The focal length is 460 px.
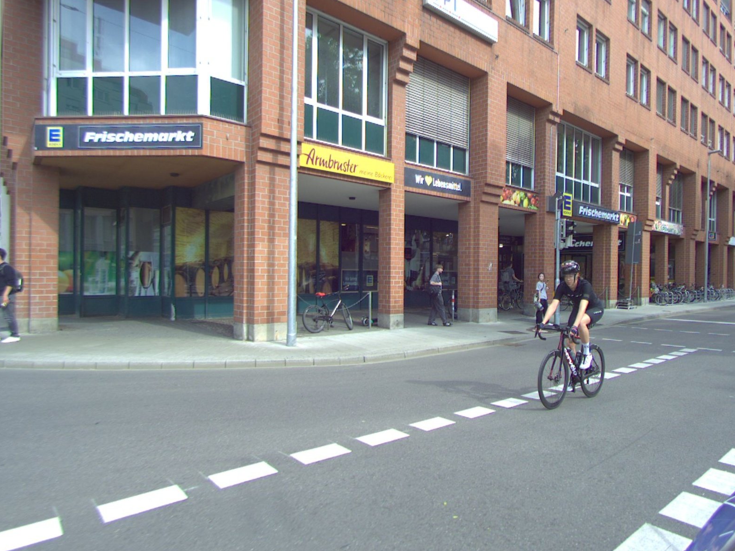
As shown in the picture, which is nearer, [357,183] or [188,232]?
[357,183]

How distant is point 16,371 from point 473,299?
11444mm

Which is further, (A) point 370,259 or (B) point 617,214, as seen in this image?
(B) point 617,214

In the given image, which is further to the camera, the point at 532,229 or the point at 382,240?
the point at 532,229

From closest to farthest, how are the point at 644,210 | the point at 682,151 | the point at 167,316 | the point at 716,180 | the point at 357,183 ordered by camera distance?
1. the point at 357,183
2. the point at 167,316
3. the point at 644,210
4. the point at 682,151
5. the point at 716,180

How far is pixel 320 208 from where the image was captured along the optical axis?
15516 mm

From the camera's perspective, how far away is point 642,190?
75.0 feet

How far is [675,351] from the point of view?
9.73 metres

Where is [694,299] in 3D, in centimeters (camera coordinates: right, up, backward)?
(1818, -130, -2585)

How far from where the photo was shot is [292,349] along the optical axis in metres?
8.86

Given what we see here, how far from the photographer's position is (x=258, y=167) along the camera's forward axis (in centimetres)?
951

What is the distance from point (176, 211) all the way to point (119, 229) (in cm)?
215

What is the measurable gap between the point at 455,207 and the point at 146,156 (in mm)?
10338

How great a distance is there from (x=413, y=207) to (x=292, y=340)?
856cm

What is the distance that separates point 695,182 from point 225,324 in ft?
93.9

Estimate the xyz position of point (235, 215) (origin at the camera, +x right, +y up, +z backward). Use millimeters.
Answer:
(-2806, 1228, -9846)

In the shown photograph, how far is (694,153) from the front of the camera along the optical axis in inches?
1043

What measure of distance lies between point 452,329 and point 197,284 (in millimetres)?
7125

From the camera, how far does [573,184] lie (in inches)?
750

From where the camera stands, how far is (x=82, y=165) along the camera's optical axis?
401 inches

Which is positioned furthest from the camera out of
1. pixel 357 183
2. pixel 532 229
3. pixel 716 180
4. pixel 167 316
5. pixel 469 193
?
pixel 716 180

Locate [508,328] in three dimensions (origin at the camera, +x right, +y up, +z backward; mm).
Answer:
(3948, -1433, -13071)

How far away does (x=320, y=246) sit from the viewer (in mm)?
15545
